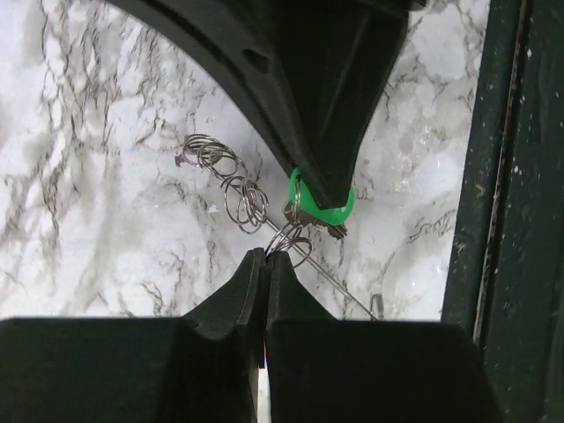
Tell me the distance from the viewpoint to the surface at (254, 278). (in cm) 10.7 cm.
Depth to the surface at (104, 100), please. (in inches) 10.7 in.
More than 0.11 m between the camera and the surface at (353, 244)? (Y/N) Y.
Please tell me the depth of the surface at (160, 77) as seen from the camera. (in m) 0.270 m.
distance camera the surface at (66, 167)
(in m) 0.270 m.
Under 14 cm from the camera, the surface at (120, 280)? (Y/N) N.
